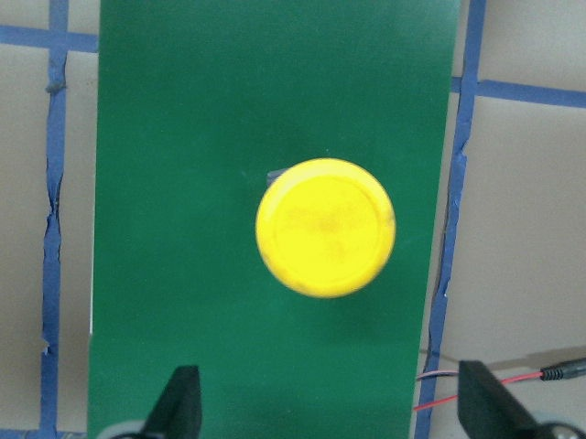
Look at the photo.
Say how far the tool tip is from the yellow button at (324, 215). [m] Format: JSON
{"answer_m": 0.061}
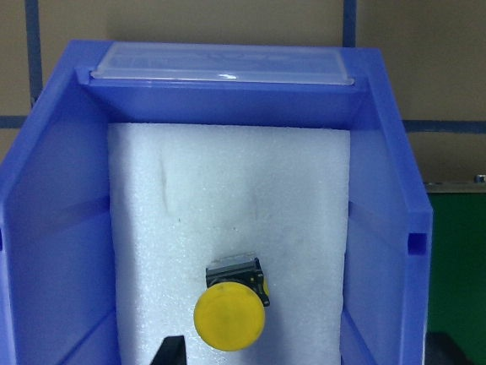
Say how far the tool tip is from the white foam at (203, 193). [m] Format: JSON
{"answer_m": 0.148}
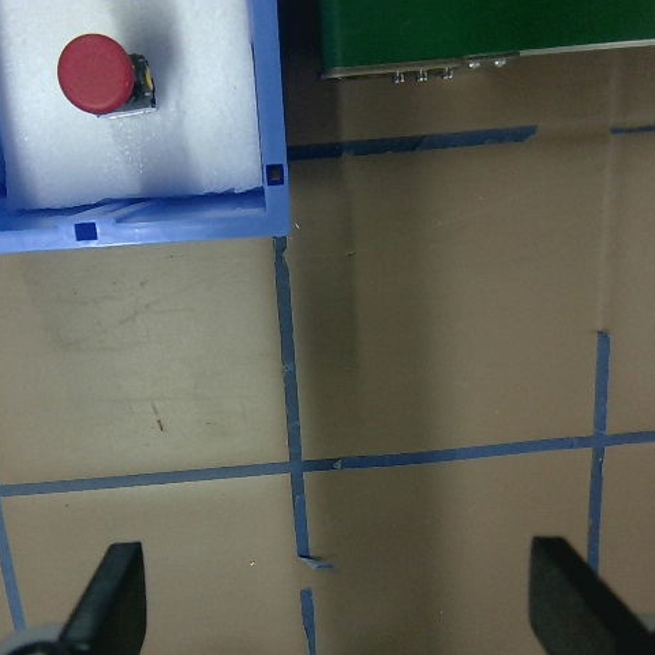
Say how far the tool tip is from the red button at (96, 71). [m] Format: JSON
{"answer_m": 0.268}
